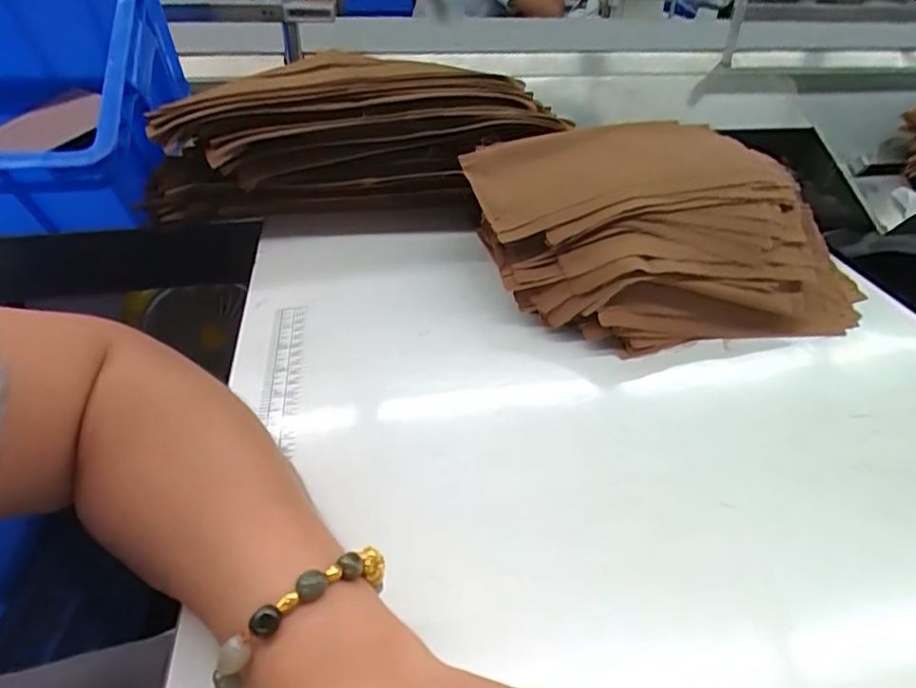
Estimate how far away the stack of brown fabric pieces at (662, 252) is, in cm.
46.3
